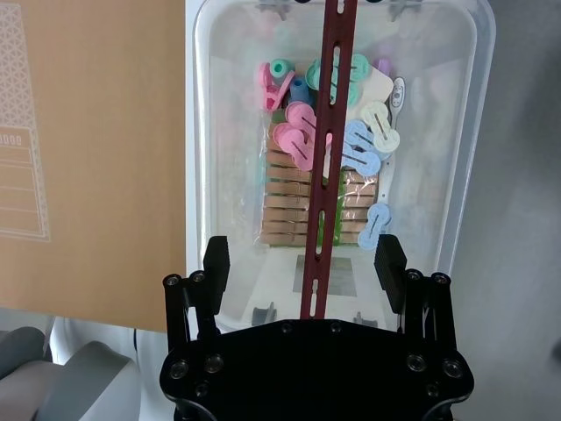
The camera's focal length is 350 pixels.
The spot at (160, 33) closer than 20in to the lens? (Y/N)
Y

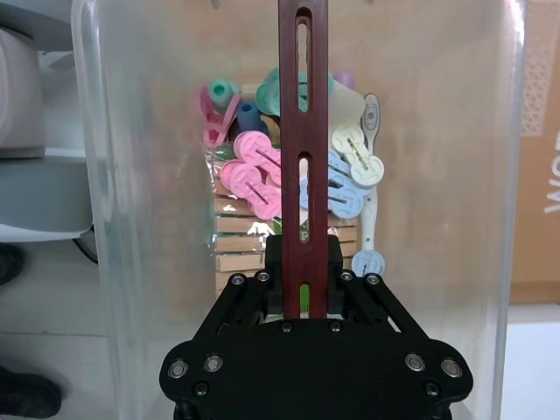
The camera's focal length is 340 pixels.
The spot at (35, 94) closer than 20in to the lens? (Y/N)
Y

